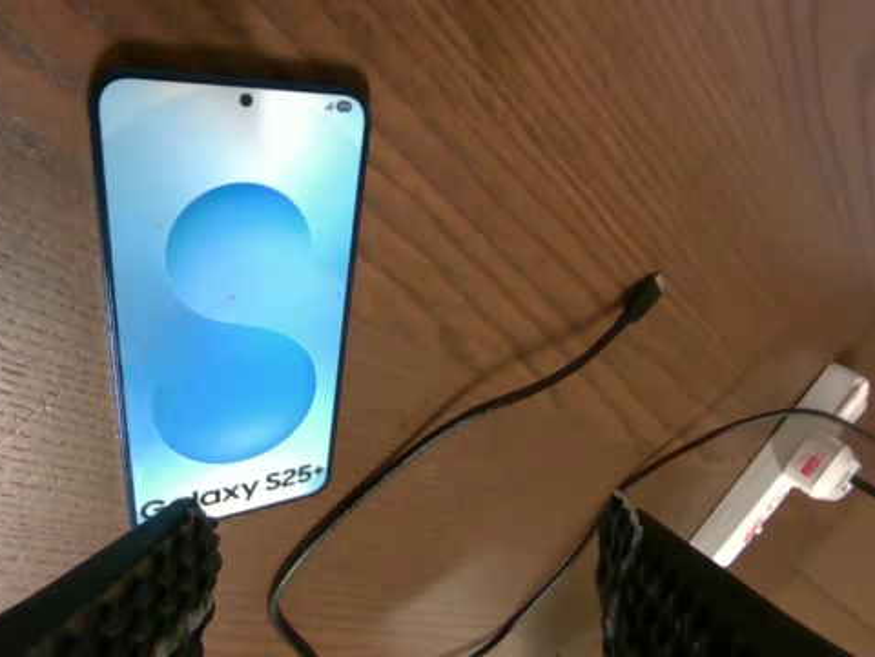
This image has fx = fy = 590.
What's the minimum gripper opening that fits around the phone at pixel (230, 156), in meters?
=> 0.074
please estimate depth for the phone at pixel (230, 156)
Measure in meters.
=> 0.163
